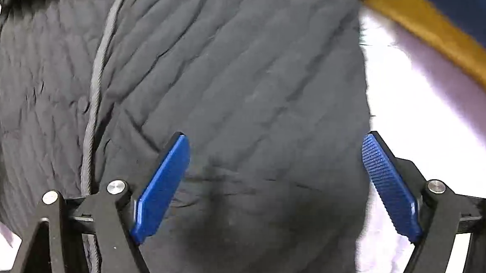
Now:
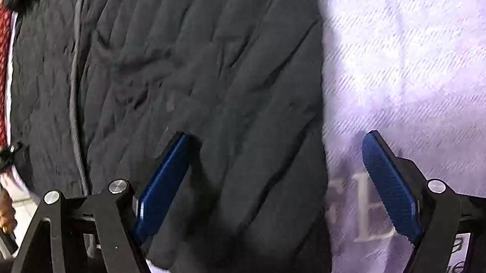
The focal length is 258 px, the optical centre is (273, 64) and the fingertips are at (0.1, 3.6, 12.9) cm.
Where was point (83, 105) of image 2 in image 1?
[98, 178]
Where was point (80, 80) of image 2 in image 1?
[96, 151]
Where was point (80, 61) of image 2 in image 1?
[97, 132]
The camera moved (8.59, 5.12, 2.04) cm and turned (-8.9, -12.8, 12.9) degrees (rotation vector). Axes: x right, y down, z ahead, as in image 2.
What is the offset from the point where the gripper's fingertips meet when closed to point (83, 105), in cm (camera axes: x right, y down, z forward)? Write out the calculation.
In image 1: (98, 178)
Lens distortion: too large to triangulate
Estimated depth: about 17.7 cm
Right of the camera: about -16.6 cm
Down from the camera: about 3.6 cm
From the fingertips = (right, down, depth) - fingertips = (-16.6, 3.6, 17.7) - (0.1, 3.6, 12.9) = (-16.7, 0.0, 4.8) cm
Between the fingers? no
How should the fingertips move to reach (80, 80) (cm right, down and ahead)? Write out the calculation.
In image 1: (96, 151)
Lens distortion: too large to triangulate
Estimated depth: about 18.0 cm
Right of the camera: about -17.0 cm
Down from the camera: about 1.5 cm
From the fingertips = (right, down, depth) - fingertips = (-17.0, 1.5, 18.0) - (0.1, 3.6, 12.9) = (-17.1, -2.1, 5.1) cm
Between the fingers? no
